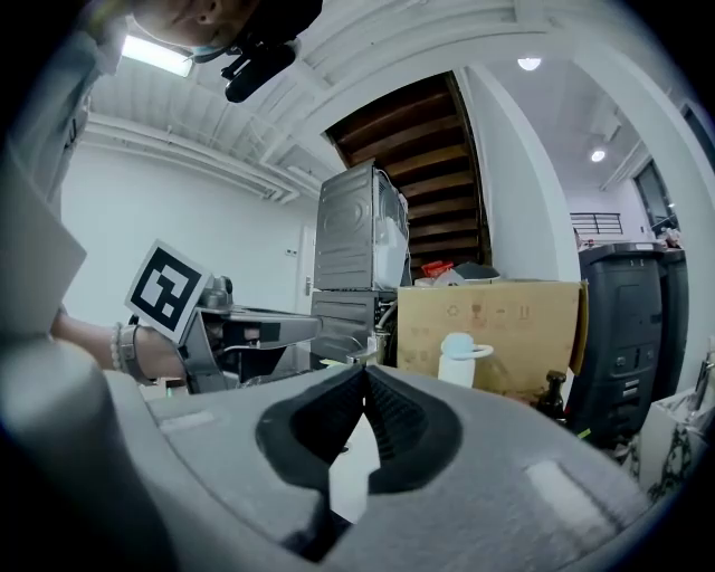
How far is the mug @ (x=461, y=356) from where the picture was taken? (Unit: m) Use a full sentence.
From the lens, the mug @ (x=461, y=356) is about 0.323m away.

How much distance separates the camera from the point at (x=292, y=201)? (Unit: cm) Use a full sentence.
The range from the camera to the point at (x=292, y=201) is 258.8cm.

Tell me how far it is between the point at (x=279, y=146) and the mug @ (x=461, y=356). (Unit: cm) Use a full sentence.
The distance separating the point at (x=279, y=146) and the mug @ (x=461, y=356) is roughly 225.9cm.

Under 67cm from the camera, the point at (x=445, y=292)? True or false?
true

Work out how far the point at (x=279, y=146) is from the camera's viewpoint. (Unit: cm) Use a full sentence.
The point at (x=279, y=146) lies at roughly 144.6cm from the camera.

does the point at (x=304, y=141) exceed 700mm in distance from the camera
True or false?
true

